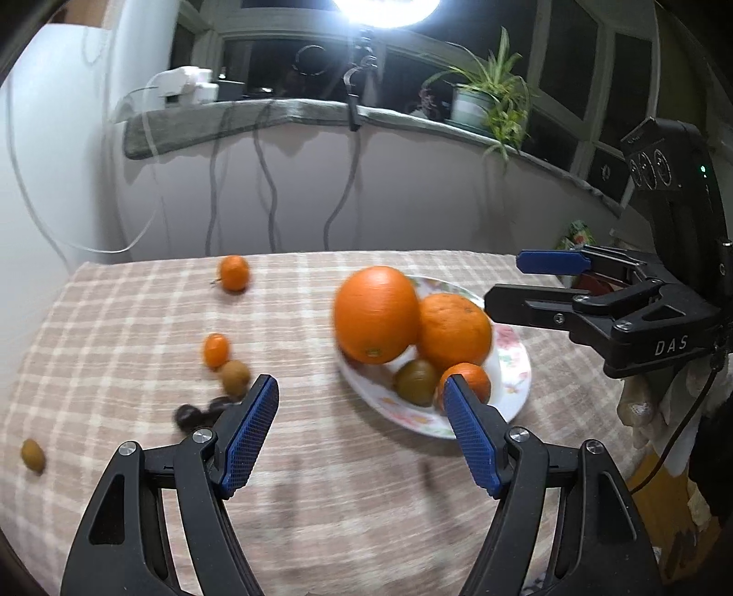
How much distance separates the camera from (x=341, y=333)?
18.5 centimetres

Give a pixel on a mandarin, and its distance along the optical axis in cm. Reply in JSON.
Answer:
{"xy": [235, 274], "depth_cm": 26.7}

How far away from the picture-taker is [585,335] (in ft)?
0.27

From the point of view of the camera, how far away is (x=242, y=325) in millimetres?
249

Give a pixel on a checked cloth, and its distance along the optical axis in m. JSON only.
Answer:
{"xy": [138, 321], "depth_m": 0.221}

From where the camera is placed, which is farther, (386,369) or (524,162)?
(524,162)

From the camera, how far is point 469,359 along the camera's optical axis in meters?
0.20

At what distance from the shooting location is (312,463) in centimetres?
16.3

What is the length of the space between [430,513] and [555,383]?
0.20 metres

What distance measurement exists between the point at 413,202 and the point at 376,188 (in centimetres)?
9.0

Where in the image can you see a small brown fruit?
(33, 455)

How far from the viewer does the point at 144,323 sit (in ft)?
0.73

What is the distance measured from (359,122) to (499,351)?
0.39 meters

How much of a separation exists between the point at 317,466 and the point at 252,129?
472 mm

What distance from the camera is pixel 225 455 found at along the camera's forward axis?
0.07 meters

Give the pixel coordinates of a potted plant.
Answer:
(481,110)

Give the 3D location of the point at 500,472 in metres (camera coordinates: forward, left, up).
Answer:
(0.062, -0.040, -0.048)

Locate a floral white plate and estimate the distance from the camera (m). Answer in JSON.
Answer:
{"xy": [516, 381], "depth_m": 0.208}

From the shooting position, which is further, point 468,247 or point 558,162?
point 558,162

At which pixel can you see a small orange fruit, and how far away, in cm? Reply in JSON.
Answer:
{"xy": [216, 350], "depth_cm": 20.2}

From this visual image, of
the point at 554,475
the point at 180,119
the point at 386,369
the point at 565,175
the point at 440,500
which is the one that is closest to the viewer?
the point at 554,475

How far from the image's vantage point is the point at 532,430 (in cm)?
19.7

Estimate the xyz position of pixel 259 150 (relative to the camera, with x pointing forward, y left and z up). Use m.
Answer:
(0.406, 0.173, 0.261)
